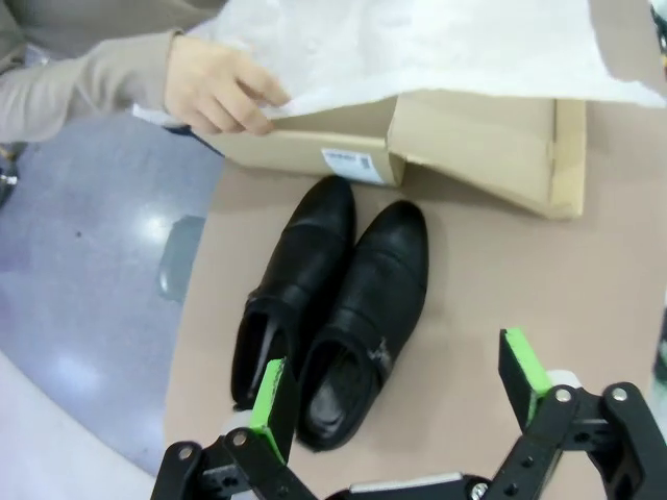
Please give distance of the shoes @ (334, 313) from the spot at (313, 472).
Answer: 22.4 cm
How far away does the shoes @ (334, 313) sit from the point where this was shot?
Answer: 34.7 cm
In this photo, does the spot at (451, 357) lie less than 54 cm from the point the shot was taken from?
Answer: Yes
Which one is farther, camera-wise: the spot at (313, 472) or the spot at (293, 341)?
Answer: The spot at (313, 472)
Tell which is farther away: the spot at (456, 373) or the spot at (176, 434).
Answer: The spot at (176, 434)
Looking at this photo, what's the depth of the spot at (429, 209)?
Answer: 42.0 cm
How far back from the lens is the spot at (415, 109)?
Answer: 31.3 cm
